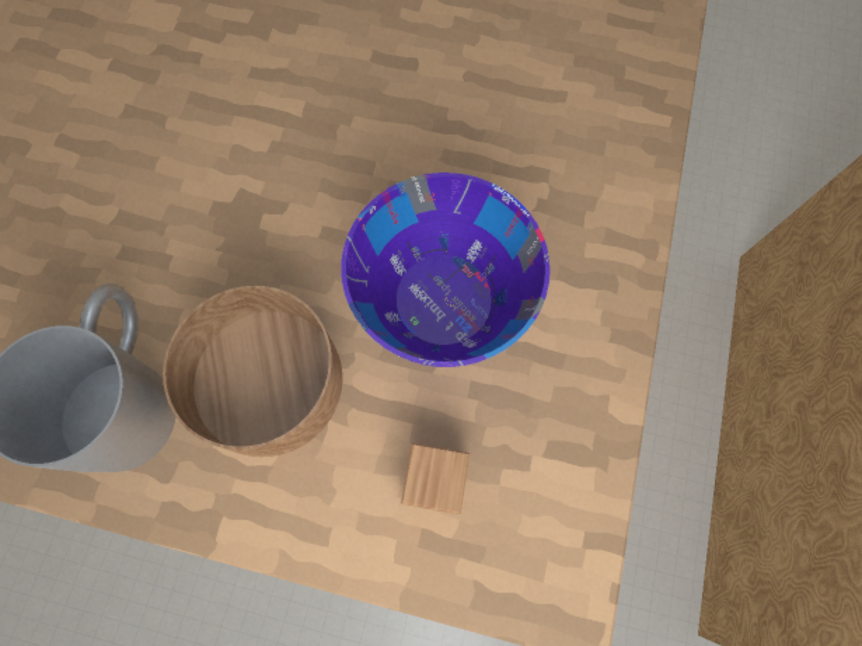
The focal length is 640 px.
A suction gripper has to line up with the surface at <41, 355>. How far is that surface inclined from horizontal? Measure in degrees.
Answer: 89
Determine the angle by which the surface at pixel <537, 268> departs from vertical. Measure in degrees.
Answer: 16
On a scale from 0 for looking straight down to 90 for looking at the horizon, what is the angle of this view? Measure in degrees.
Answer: 17
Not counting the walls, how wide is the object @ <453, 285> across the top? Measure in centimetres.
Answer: 13
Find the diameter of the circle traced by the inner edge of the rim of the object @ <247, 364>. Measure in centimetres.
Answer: 10
